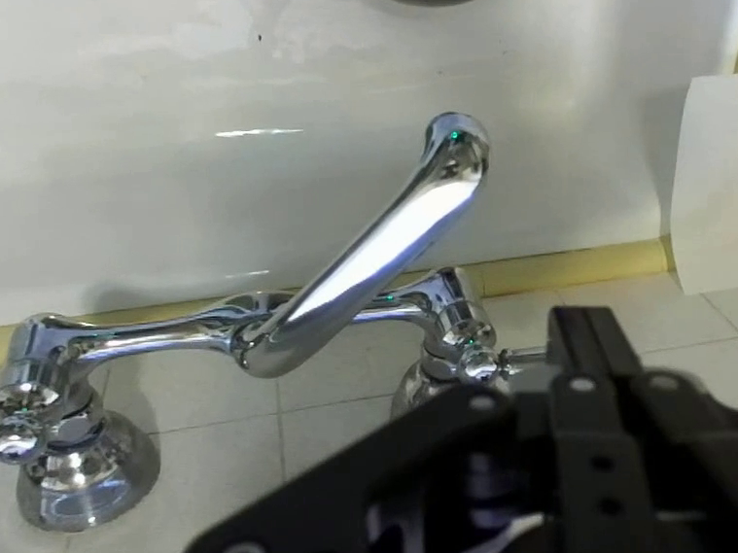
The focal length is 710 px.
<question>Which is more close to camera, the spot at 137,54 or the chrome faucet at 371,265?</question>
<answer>the chrome faucet at 371,265</answer>
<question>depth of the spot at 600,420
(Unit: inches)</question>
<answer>~4.4 in</answer>
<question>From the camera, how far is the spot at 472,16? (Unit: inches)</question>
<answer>~23.5 in</answer>
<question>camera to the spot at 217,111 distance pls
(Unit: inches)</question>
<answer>~24.0 in</answer>
